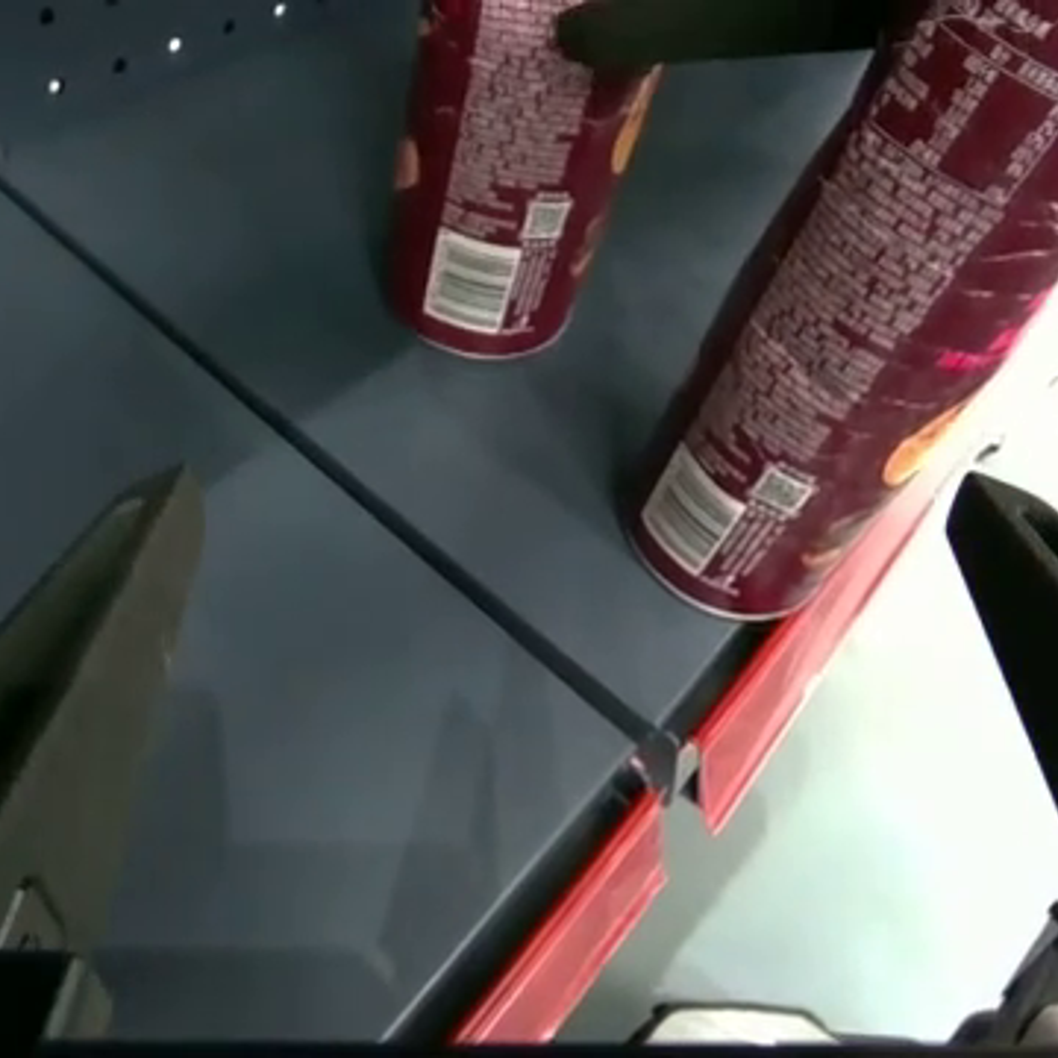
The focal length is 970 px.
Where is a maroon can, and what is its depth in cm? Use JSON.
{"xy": [521, 121], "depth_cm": 25.1}
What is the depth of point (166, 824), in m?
0.216
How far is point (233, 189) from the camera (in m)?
0.336
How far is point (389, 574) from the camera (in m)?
0.264
